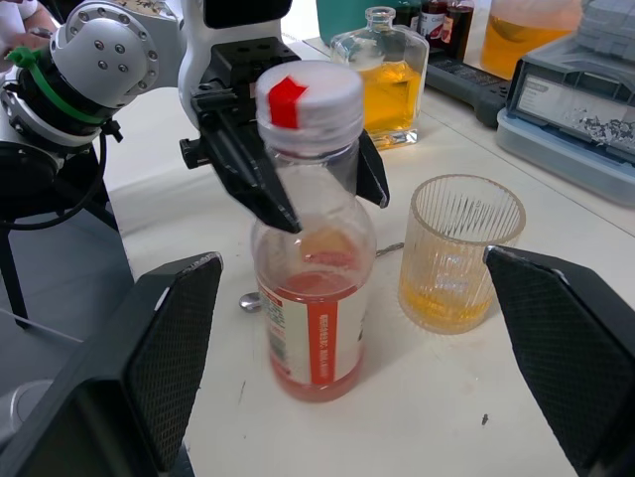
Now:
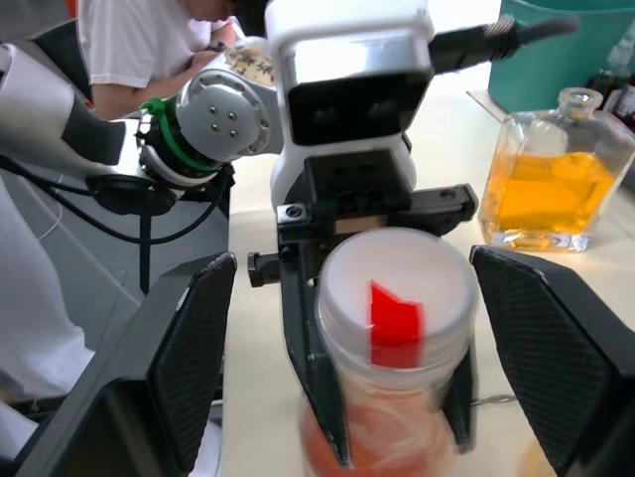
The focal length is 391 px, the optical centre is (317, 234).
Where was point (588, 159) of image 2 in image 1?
[400, 66]
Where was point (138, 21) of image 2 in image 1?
out of view
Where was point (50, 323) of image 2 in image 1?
out of view
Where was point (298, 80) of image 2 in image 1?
out of view
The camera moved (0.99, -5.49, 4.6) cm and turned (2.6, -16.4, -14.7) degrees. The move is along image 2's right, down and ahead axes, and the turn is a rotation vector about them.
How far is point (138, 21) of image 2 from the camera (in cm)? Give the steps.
In image 1: out of view, so can't triangulate
Depth by eye: about 81.6 cm
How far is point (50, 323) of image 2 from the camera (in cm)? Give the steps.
In image 1: out of view, so can't triangulate
Depth by eye: about 87.9 cm
